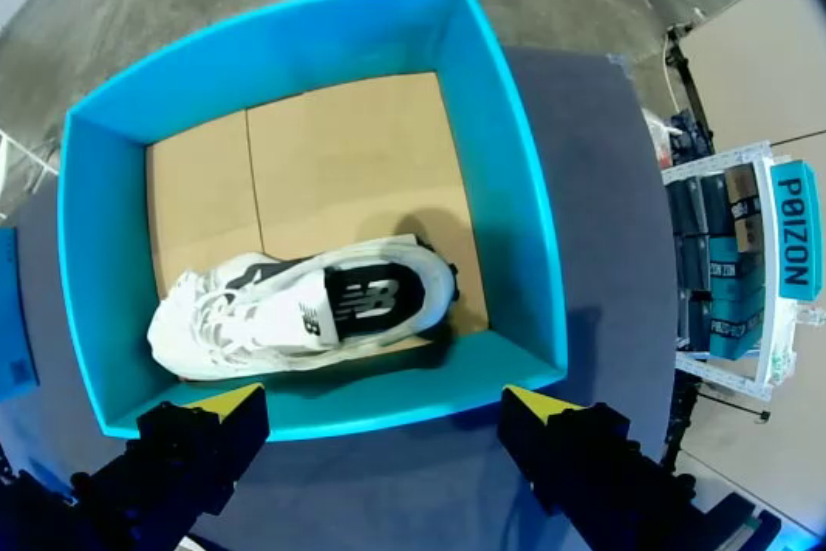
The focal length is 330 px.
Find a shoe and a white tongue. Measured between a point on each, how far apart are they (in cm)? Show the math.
Shoe: at (255, 316), depth ≈ 22.9 cm
White tongue: at (293, 321), depth ≈ 22.2 cm
Difference in the image plane ≈ 3.2 cm
Depth difference = 22.9 − 22.2 = 0.7 cm
Total distance = √(difference in the image plane² + depth difference²) = √(3.2² + 0.7²) = 3.3 cm
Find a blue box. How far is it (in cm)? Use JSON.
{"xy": [276, 53], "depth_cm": 22.5}
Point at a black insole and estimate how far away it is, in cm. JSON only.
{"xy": [372, 297], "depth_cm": 27.2}
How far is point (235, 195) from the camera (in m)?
0.309
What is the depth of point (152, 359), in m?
0.275
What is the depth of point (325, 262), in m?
0.228
